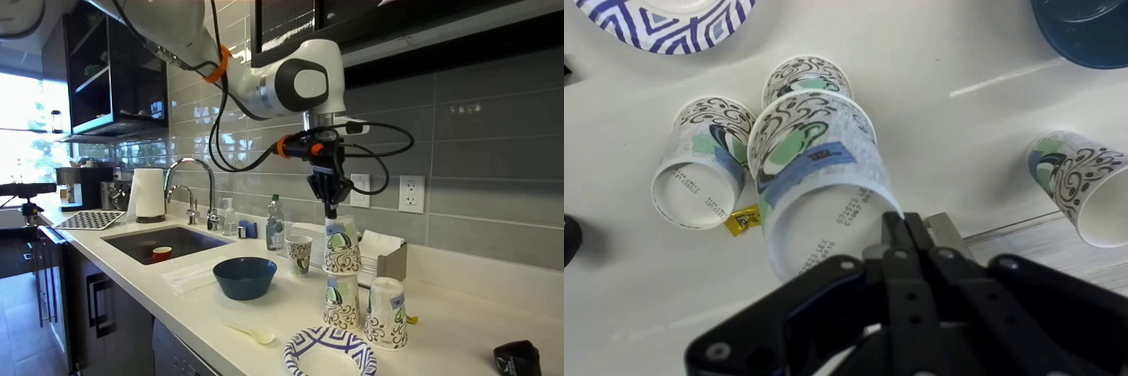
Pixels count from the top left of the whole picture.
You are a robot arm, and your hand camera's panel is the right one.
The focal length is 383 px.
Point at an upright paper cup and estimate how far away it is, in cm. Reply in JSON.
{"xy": [1095, 179], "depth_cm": 32.4}
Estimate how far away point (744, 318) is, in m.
0.096
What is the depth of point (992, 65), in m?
0.373
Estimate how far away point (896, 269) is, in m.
0.119
